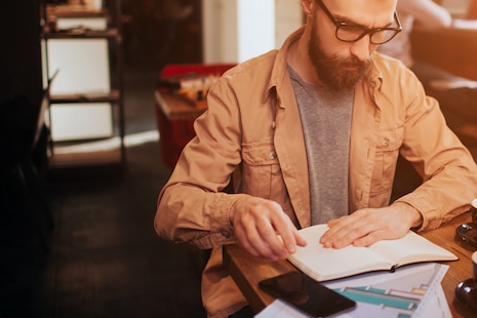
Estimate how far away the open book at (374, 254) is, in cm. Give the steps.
Edge pixels: (288, 258), (458, 258)
True span ≈ 32.6 cm
Apparent span = 458 − 288 = 170 px
Focal length ≈ 680 px
Depth = focal length × true span / apparent span = 680 × 32.6 / 170 = 130.4 cm
